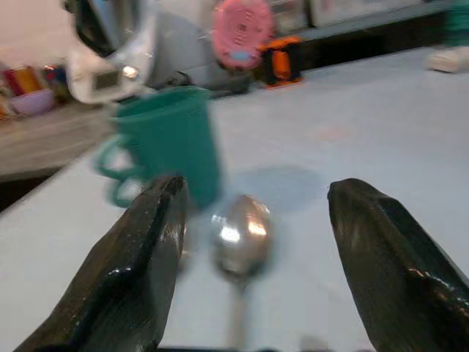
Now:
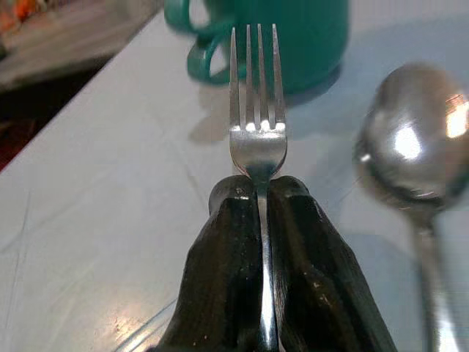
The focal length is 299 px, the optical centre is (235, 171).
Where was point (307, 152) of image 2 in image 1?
[197, 248]
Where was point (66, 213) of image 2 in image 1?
[22, 297]
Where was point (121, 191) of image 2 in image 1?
[70, 277]
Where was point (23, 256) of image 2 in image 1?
out of view
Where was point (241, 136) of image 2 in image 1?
hidden
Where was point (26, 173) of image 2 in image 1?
out of view
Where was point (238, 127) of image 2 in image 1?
hidden
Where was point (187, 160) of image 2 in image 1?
hidden
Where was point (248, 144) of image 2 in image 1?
hidden
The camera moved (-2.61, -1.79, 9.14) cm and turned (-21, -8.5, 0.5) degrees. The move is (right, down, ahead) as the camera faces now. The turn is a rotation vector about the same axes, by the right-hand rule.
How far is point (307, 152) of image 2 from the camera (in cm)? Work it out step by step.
In image 1: (197, 248)
Lens distortion: small
With the camera's turn undone = (197, 248) rotated by (21, 8.5, -0.5) degrees = (243, 136)
Disparity in x = 243 − 307 = -64 px
Pixels from centre = 243 − 235 = 8 px
Depth = (focal length × move right − pixels from centre × move ahead) / disparity = (299 × (-2.61) − 8 × 9.14) / (-64) = (-780.39 − 73.12) / (-64) = -853.51 / (-64) = 13.3 cm
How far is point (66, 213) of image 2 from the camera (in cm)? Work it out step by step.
In image 1: (22, 297)
Lens distortion: small
With the camera's turn undone = (22, 297) rotated by (21, 8.5, -0.5) degrees = (96, 177)
Disparity in y = 177 − 213 = -36 px
Pixels from centre = 177 − 171 = 6 px
Depth = (focal length × move down − pixels from centre × move ahead) / disparity = (299 × (-1.79) − 6 × 9.14) / (-36) = (-535.21 − 54.84) / (-36) = -590.05 / (-36) = 16.4 cm
